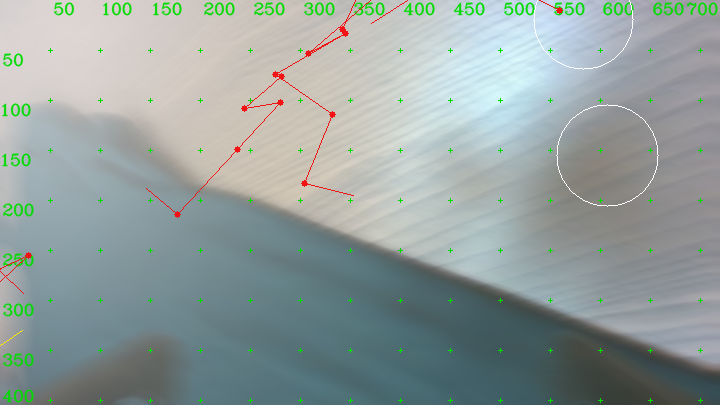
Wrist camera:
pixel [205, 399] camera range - 35.1 cm
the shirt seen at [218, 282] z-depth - 31.4 cm
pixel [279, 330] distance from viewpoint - 29.8 cm
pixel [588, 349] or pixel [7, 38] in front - pixel [588, 349]
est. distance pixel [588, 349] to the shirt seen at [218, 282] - 28.4 cm
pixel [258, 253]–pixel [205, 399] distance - 16.4 cm
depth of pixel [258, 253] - 29.0 cm
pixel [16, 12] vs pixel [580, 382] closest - pixel [580, 382]
